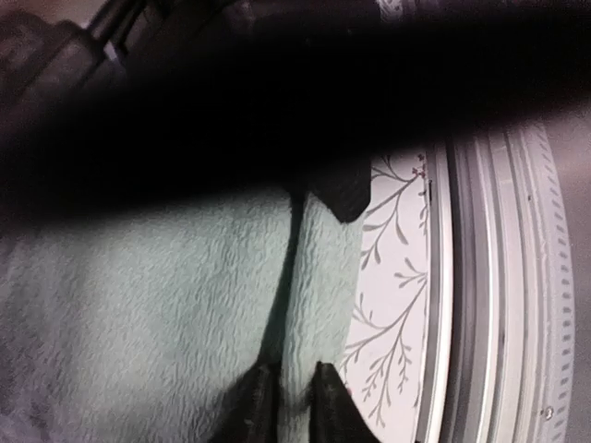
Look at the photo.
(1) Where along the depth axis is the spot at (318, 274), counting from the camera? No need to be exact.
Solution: Approximately 0.10m
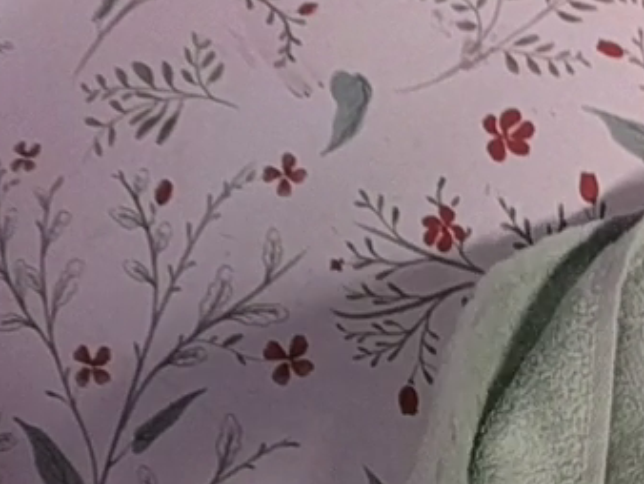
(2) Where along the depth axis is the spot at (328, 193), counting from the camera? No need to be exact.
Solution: Approximately 0.19m
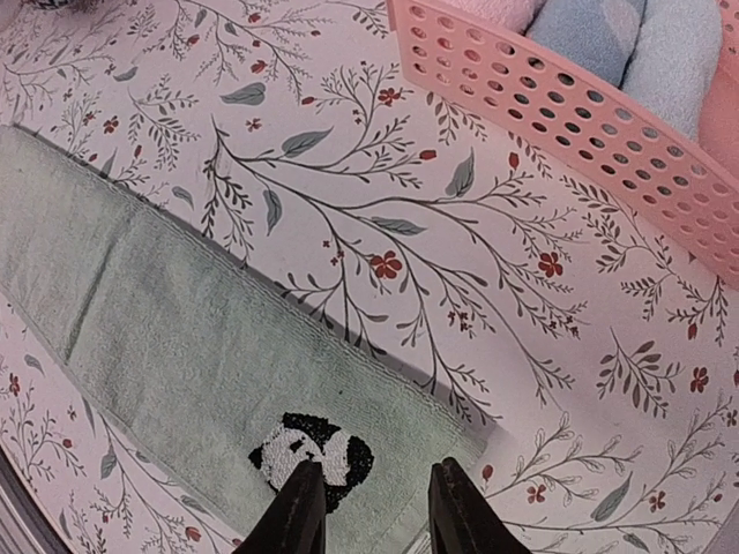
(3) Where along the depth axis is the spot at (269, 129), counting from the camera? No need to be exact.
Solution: Approximately 0.23m
